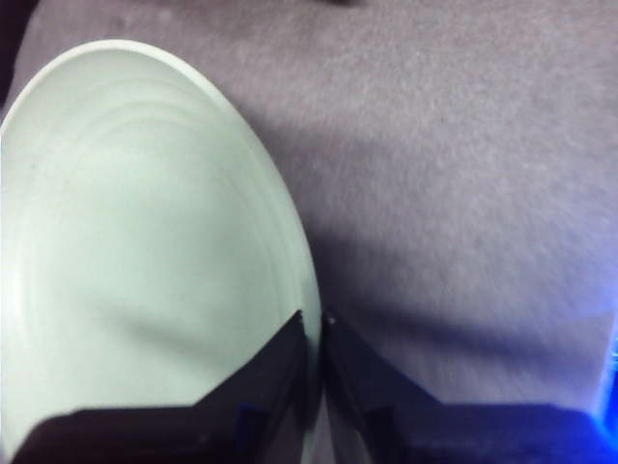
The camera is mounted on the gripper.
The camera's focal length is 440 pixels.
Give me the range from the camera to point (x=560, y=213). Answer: approximately 15.5 cm
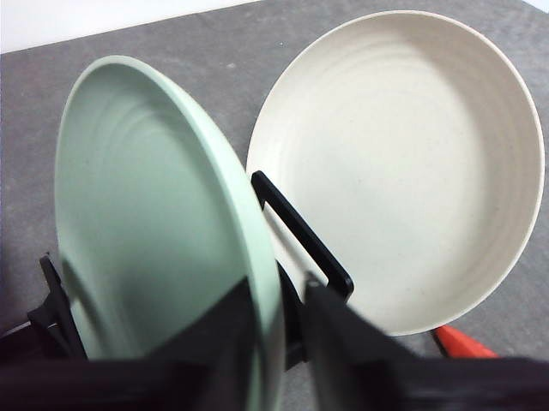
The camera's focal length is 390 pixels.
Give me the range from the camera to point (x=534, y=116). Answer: approximately 19.2 cm
